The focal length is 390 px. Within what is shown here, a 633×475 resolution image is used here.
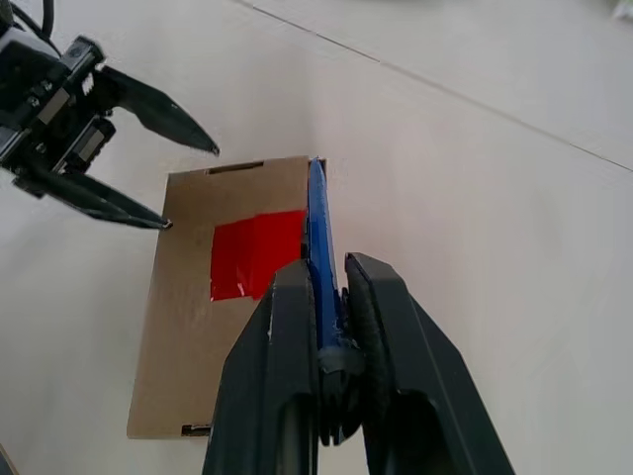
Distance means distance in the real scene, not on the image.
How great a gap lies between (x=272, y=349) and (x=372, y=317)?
0.063 ft

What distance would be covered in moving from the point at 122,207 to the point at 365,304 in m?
0.145

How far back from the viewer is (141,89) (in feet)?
0.654

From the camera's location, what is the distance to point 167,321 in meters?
0.158

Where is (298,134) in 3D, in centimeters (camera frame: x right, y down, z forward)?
(-0.9, -8.5, 32.0)

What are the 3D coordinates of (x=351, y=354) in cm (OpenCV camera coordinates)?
(0.7, 2.0, 6.7)

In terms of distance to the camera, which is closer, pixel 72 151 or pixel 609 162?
pixel 72 151

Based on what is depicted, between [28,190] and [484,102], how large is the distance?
0.317 meters

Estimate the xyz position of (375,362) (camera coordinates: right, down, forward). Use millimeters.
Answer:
(11, 20, 63)

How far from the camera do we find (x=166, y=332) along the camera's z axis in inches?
6.12

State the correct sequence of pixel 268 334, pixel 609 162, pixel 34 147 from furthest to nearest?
pixel 609 162 → pixel 34 147 → pixel 268 334

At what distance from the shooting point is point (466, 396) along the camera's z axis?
59mm

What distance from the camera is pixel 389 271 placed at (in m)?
0.081

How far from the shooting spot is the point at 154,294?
0.550 feet

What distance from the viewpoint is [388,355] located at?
6.1 centimetres

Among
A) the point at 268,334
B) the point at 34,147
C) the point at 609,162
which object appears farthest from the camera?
the point at 609,162

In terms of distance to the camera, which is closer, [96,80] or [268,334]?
[268,334]

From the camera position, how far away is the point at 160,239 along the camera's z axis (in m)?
0.185

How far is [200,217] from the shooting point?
0.184 metres

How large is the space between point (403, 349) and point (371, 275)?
2.0 cm

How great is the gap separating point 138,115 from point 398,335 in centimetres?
19.8

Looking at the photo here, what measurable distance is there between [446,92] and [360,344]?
30.7 centimetres

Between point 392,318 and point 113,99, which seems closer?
point 392,318
